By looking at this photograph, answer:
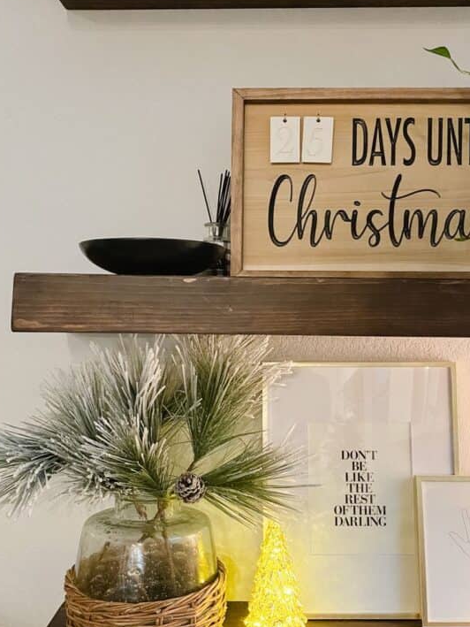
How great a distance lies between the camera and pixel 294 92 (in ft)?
2.62

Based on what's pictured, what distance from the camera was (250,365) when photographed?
830 mm

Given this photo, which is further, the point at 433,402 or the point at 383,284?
the point at 433,402

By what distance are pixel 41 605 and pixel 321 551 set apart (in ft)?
1.38

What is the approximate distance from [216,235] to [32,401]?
14.5 inches

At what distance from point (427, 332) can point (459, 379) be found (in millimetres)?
261

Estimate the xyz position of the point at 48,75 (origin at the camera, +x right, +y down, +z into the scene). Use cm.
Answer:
(-27, -34, 97)

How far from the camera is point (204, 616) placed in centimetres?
76

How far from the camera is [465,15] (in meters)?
0.96

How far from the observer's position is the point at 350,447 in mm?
913

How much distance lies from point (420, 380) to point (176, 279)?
399mm

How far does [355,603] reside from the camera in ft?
2.88

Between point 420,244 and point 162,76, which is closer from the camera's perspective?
point 420,244

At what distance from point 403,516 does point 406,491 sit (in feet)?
0.11

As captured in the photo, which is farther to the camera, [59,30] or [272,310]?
[59,30]

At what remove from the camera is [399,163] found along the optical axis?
0.81 m

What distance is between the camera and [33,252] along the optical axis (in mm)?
960

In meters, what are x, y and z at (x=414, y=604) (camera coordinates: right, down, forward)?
(0.24, 0.39, 0.88)

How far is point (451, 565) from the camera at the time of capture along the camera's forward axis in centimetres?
86

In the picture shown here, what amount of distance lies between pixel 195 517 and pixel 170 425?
0.12 metres

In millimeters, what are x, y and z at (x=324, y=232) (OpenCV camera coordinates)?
(108, -98, 808)
